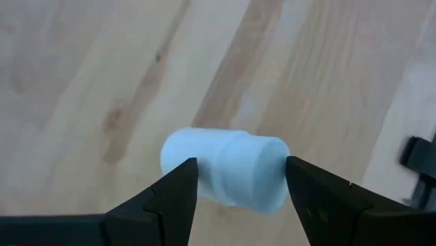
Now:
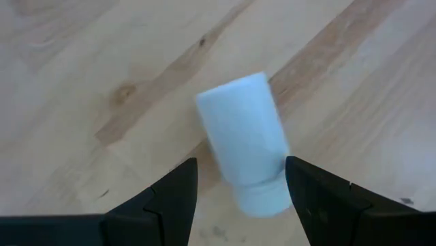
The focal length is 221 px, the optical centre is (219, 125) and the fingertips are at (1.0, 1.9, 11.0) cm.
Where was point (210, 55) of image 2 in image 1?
[167, 68]
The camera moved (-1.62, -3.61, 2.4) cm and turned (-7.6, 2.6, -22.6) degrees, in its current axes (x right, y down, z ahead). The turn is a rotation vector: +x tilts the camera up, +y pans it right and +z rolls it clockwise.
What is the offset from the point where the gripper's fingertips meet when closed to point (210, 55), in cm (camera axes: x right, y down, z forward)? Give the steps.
Match in image 1: (167, 68)
Lens distortion: small
Corrected for the turn = (167, 68) rotated by (7.6, -2.6, 22.6) degrees = (187, 16)
Parallax in y = 16 - 55 = -39 px
Pixels from centre = 16 - 125 = -109 px
Depth = (focal length · move down - pixels from centre · move ahead) / parallax = (221 · (-3.61) - (-109) · 2.4) / (-39) = (-797.81 - (-261.6)) / (-39) = -536.21 / (-39) = 13.7 cm
Right of the camera = (x - centre x) · depth / focal length = (210 - 219) · 13.7 / 221 = -0.6 cm
Down from the camera = (y - centre y) · depth / focal length = (55 - 125) · 13.7 / 221 = -4.3 cm
From the fingertips = (right, down, depth) - fingertips = (-0.6, -4.3, 13.7) - (1.0, 1.9, 11.0) = (-1.6, -6.2, 2.7) cm
Would the fingertips close on that exact spot? no
